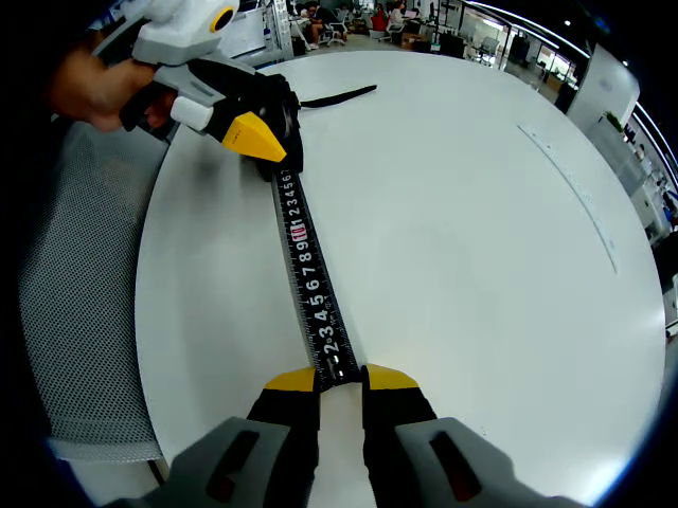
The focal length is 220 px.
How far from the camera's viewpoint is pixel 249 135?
0.130 m

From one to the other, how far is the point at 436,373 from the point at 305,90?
1.311 feet

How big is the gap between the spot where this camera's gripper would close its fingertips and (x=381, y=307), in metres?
0.042

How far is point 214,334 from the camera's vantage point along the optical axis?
13.7 centimetres

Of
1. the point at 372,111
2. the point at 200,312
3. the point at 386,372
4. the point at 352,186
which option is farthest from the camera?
the point at 372,111

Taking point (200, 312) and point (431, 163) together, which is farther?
point (431, 163)

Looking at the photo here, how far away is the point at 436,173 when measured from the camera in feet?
0.619

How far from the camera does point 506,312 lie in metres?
0.132

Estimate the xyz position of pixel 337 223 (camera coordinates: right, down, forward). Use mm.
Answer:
(-4, -28, 168)

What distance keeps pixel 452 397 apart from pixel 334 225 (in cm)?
15.0

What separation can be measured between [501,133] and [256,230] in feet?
1.151

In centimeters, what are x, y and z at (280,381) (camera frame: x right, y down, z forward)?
(-2.7, 5.3, 8.6)

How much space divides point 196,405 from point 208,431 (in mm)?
21

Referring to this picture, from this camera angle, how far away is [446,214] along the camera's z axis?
169 mm

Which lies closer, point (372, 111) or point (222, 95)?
point (222, 95)

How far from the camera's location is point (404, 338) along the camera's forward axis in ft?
0.434

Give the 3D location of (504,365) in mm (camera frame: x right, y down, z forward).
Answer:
(117, 76, 117)

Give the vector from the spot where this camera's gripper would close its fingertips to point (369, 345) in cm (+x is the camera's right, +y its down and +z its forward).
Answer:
(1.3, -0.9, 0.6)

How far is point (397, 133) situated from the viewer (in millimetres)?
216

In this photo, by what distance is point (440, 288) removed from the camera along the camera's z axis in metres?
0.144

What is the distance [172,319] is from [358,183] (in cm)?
19.7

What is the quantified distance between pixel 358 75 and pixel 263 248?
37.0cm

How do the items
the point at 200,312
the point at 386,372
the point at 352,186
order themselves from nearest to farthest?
1. the point at 386,372
2. the point at 200,312
3. the point at 352,186

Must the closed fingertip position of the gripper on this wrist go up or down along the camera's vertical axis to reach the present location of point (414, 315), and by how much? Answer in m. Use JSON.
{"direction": "up", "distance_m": 0.026}

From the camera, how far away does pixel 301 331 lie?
13.7 centimetres

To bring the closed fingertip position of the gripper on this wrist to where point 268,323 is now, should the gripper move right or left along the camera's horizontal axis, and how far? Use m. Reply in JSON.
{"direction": "left", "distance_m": 0.053}

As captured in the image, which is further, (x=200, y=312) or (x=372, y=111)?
(x=372, y=111)
